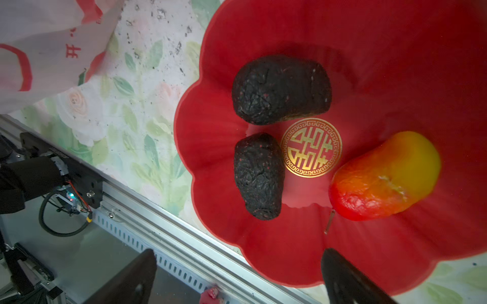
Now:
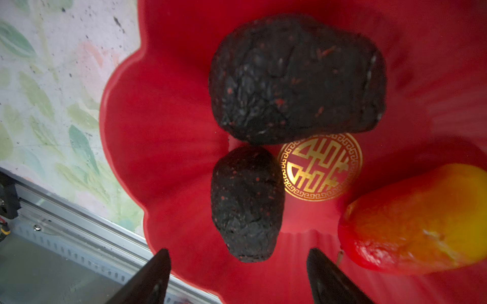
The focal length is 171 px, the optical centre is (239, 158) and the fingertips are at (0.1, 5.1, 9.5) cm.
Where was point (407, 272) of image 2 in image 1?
[375, 213]
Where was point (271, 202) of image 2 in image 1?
[269, 160]
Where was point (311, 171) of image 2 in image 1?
[305, 152]
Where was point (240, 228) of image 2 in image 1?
[251, 180]
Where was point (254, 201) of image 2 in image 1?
[259, 159]
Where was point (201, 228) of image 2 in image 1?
[228, 198]
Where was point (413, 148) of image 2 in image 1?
[375, 127]
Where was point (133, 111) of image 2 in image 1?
[191, 114]
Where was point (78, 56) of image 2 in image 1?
[157, 91]
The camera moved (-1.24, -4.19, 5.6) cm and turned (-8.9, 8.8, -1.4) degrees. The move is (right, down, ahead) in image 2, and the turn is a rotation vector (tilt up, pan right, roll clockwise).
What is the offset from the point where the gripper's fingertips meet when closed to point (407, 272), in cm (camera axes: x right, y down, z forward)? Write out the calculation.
Same point in image 1: (375, 213)
Lens distortion: small
Without the rotation = (375, 213) rotated by (8.9, -8.8, 1.4) degrees = (332, 184)
Shift in y = 184 - 272 = -88 px
Pixels from centre = 184 - 158 = 26 px
Depth = (focal length × move down - pixels from centre × move ahead) / shift = (171 × (-4.19) - 26 × 5.6) / (-88) = (-716.49 - 145.6) / (-88) = -862.09 / (-88) = 9.8 cm
Right of the camera ≈ 9.7 cm
Down from the camera ≈ 6.2 cm
From the fingertips = (right, down, depth) - fingertips = (9.7, 6.2, 9.8) - (0.1, 5.1, 9.5) = (9.6, 1.1, 0.3) cm
Is that point where the fingertips would close? no
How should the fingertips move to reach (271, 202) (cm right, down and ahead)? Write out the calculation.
Same point in image 1: (269, 160)
Lens distortion: small
Without the rotation = (269, 160) rotated by (8.9, -8.8, 1.4) degrees = (243, 134)
Shift in y = 134 - 202 = -68 px
Pixels from centre = 134 - 158 = -24 px
Depth = (focal length × move down - pixels from centre × move ahead) / shift = (171 × (-4.19) - (-24) × 5.6) / (-68) = (-716.49 - (-134.4)) / (-68) = -582.09 / (-68) = 8.6 cm
Right of the camera = (x - centre x) × depth / focal length = (271 - 239) × 8.6 / 171 = 1.6 cm
Down from the camera = (y - centre y) × depth / focal length = (202 - 158) × 8.6 / 171 = 2.2 cm
From the fingertips = (right, down, depth) - fingertips = (1.6, 2.2, 8.6) - (0.1, 5.1, 9.5) = (1.5, -2.9, -0.9) cm
Is that point where the fingertips would close? no
